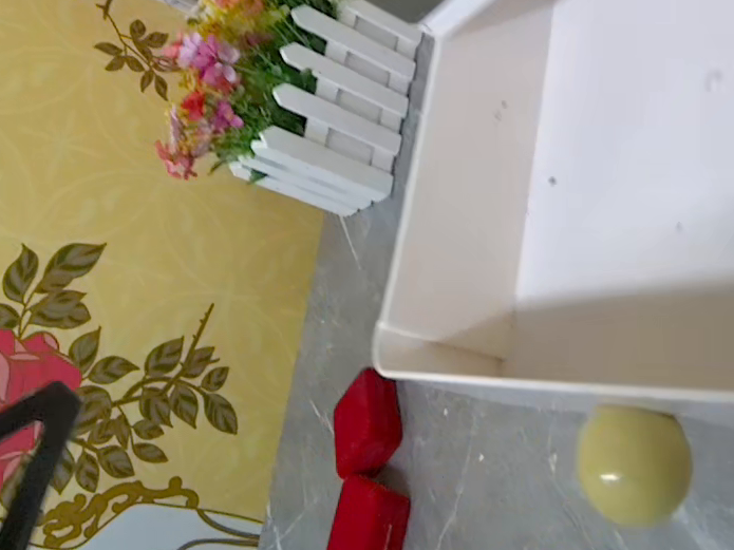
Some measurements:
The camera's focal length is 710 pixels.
the yellowish knob seen at x=632, y=468, width
A: 5.1 in
B: 1.1 in
C: 11.1 in
D: 2.4 in
Answer:
B
Need depth of the yellowish knob seen at x=632, y=468 from the camera.
A: 6.8 in
B: 4.4 in
C: 10.4 in
D: 2.9 in
Answer:
A
